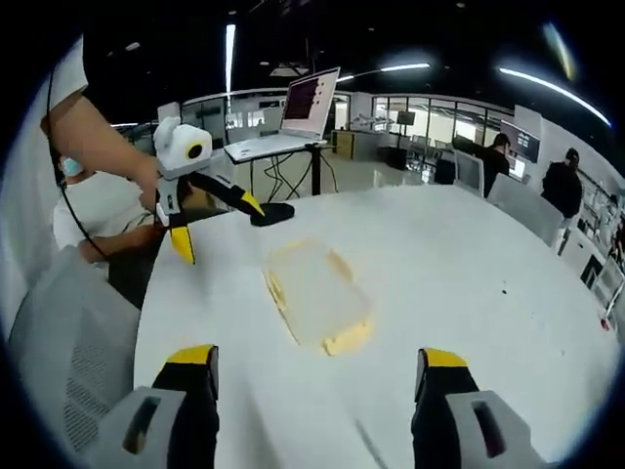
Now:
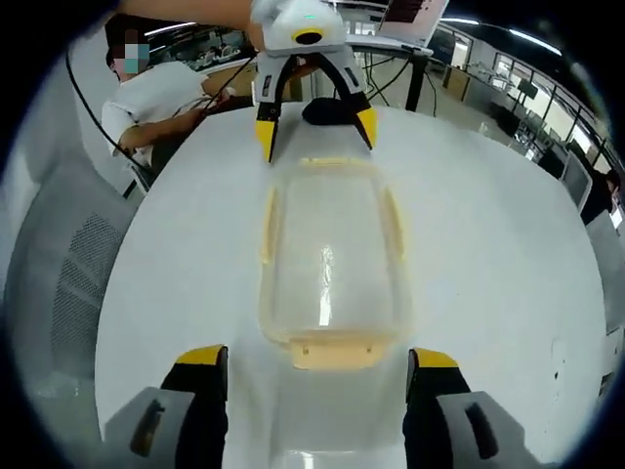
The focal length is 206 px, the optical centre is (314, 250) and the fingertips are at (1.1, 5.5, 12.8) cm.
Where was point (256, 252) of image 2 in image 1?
[272, 310]
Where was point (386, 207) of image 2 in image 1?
[334, 260]
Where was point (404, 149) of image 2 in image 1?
[327, 223]
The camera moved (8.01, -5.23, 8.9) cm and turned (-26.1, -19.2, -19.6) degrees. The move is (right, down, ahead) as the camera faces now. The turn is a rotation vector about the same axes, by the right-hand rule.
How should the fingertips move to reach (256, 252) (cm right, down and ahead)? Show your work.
Same point in image 1: (272, 310)
Lens distortion: small
Corrected for the turn = (272, 310) rotated by (26.1, 19.2, 19.6) degrees = (341, 210)
Disparity in x = 341 − 256 = 85 px
Pixels from centre = 341 − 314 = 27 px
Depth = (focal length × move right − pixels from centre × move ahead) / disparity = (206 × 8.01 − 27 × 8.9) / 85 = (1650.06 − 240.3) / 85 = 1409.76 / 85 = 16.6 cm
Right of the camera = (x − centre x) × depth / focal length = (256 − 314) × 16.6 / 206 = -4.7 cm
Down from the camera = (y − centre y) × depth / focal length = (252 − 250) × 16.6 / 206 = 0.2 cm
From the fingertips = (right, down, depth) − fingertips = (-4.7, 0.2, 16.6) − (1.1, 5.5, 12.8) = (-5.8, -5.3, 3.8) cm
Would closing now pinch that exact spot? no
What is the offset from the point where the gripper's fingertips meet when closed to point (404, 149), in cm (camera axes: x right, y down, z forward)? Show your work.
Same point in image 1: (327, 223)
Lens distortion: too large to triangulate
Estimated depth ≈ 24.5 cm
Right of the camera ≈ 12.8 cm
Down from the camera ≈ -14.3 cm
From the fingertips = (right, down, depth) − fingertips = (12.8, -14.3, 24.5) − (1.1, 5.5, 12.8) = (11.7, -19.8, 11.7) cm
Would closing now pinch that exact spot? no
